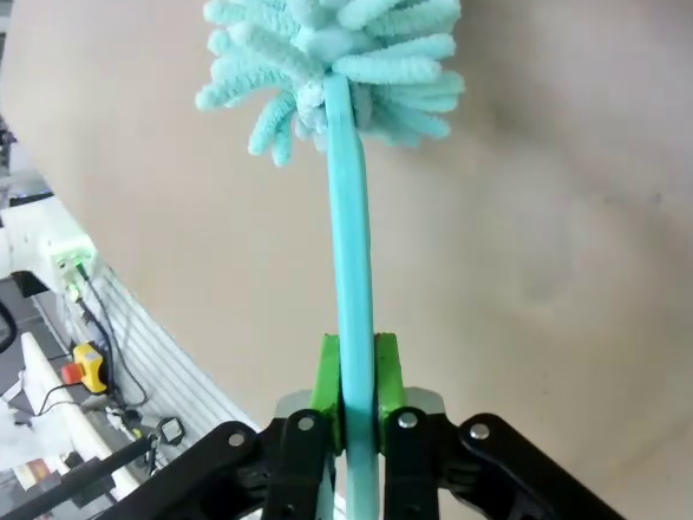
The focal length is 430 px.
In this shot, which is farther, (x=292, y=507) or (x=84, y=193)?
(x=84, y=193)

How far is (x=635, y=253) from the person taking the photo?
168mm

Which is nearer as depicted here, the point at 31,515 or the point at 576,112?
the point at 576,112

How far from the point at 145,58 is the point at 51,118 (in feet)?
0.78

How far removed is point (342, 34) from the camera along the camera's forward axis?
0.12 meters

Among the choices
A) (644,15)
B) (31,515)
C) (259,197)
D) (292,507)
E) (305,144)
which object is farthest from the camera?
(31,515)

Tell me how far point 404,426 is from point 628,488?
0.661ft

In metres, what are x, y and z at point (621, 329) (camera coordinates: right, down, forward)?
(0.135, 0.034, 0.177)

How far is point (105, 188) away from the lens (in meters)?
0.38

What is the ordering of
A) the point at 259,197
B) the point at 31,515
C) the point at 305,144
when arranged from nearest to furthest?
the point at 305,144 < the point at 259,197 < the point at 31,515

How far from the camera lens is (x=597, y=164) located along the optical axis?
16.9 centimetres

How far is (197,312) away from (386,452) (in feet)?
0.92

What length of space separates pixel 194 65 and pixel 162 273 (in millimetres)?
178

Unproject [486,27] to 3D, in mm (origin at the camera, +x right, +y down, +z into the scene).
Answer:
(69, -113, 179)

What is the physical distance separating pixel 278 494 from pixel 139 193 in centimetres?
33.5

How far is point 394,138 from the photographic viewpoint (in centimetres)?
15.8

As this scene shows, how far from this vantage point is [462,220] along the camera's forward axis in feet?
0.69

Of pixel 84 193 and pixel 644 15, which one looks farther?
pixel 84 193

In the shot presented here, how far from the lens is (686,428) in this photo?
0.16 metres

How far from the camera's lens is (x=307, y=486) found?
0.08 meters

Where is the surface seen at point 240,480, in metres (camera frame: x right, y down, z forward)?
(-0.025, 0.053, 0.090)

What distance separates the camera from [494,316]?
0.694 ft

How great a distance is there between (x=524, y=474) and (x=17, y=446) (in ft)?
3.28
